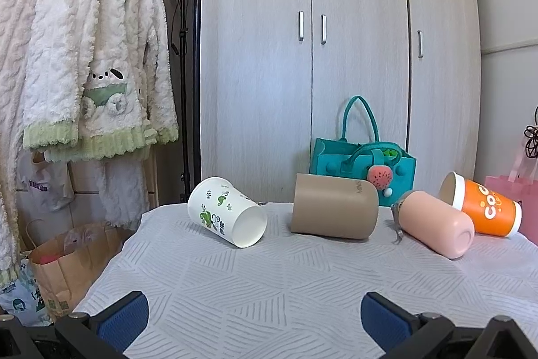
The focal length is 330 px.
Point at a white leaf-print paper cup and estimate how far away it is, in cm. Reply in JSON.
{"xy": [220, 208], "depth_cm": 37.2}
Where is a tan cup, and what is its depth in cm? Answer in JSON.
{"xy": [329, 206], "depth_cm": 37.9}
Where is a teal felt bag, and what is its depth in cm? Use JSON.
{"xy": [334, 158], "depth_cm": 83.1}
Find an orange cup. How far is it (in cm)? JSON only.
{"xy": [495, 214], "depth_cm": 39.4}
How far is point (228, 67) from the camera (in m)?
0.919
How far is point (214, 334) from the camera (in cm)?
23.3
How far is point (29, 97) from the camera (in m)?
0.504
